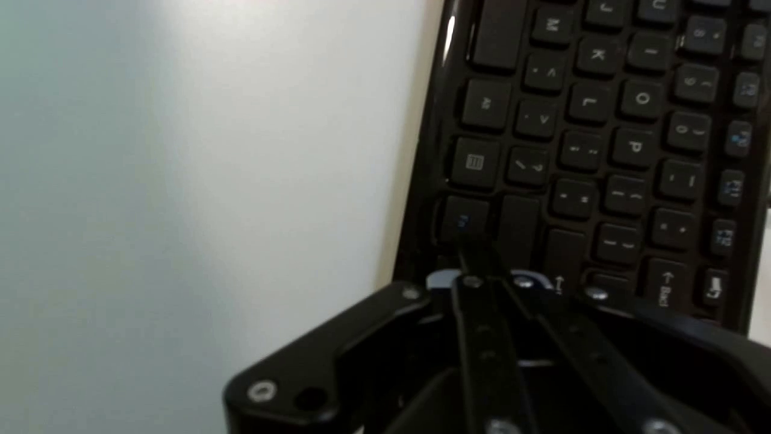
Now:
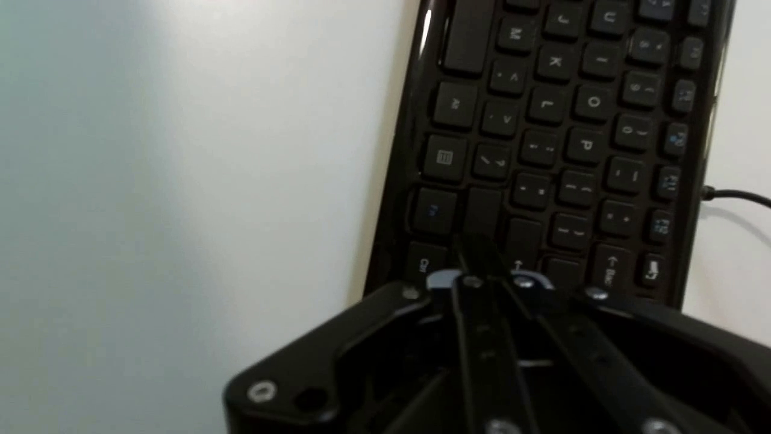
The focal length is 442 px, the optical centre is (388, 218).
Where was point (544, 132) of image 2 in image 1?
[586, 133]
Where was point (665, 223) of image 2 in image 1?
[728, 234]
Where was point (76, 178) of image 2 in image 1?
[79, 189]
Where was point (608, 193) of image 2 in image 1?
[661, 200]
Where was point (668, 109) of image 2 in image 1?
[728, 105]
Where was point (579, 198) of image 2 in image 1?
[628, 206]
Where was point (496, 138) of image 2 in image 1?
[531, 140]
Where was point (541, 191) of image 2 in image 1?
[584, 199]
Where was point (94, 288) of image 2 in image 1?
[98, 306]
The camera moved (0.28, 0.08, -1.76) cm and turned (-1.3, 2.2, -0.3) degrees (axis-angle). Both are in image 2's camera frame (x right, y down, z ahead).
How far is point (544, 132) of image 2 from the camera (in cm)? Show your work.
Match in image 1: (586, 133)
Lens distortion: small
Corrected for the turn = (586, 133) rotated by (1.3, -2.2, 0.3) degrees = (567, 125)
Shift in x = 567 - 544 = 23 px
Pixels from centre = 567 - 388 = 179 px
Depth = (focal length * move right - pixels from centre * move ahead) / shift = (442 * 0.28 - 179 * (-1.76)) / 23 = (123.76 - (-315.04)) / 23 = 438.8 / 23 = 19.1 cm
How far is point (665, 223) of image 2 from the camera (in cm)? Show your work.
Match in image 1: (728, 234)
Lens distortion: small
Corrected for the turn = (728, 234) rotated by (1.3, -2.2, 0.3) degrees = (701, 225)
Shift in x = 701 - 665 = 36 px
Pixels from centre = 701 - 388 = 313 px
Depth = (focal length * move right - pixels from centre * move ahead) / shift = (442 * 0.28 - 313 * (-1.76)) / 36 = (123.76 - (-550.88)) / 36 = 674.64 / 36 = 18.7 cm
